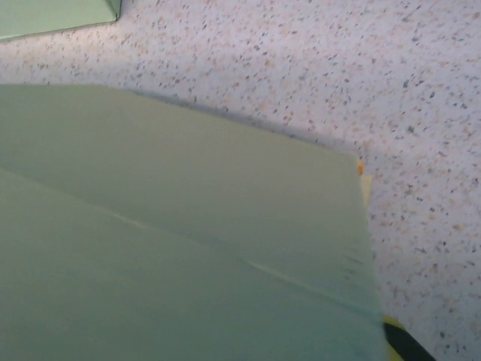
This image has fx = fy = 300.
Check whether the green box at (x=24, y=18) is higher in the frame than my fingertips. yes
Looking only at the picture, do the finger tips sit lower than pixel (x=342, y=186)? yes
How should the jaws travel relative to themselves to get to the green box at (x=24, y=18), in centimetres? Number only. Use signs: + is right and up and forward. [-16.2, 8.6, 17.8]
